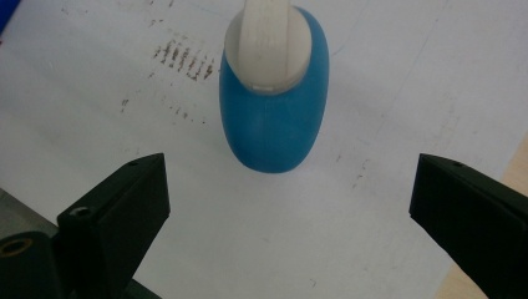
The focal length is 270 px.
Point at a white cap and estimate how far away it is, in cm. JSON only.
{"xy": [270, 42], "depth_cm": 9.5}
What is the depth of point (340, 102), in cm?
28.1
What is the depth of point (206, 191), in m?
0.292
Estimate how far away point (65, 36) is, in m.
0.323
